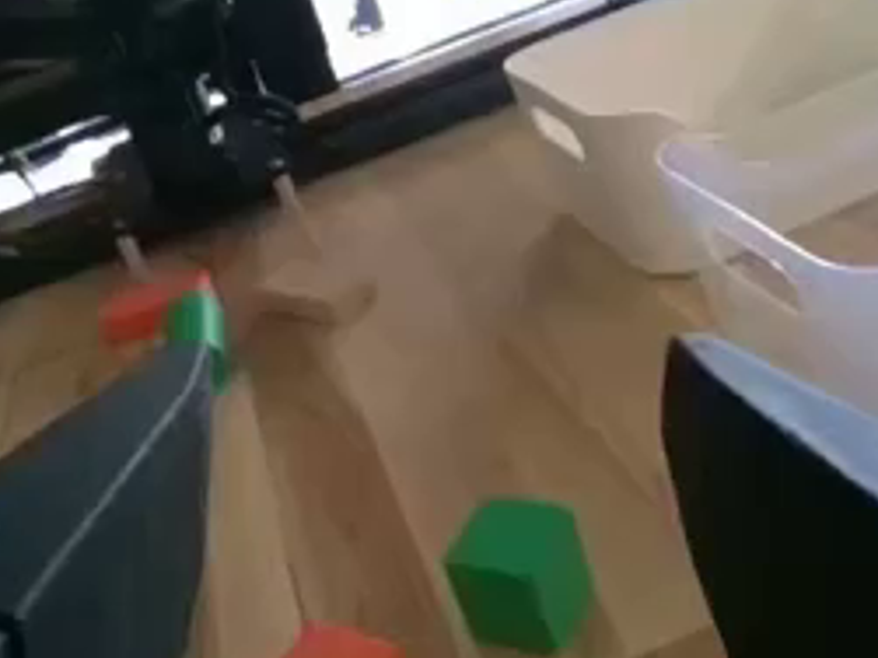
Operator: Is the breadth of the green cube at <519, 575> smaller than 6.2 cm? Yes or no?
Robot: Yes
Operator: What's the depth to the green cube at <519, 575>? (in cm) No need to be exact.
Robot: About 32 cm
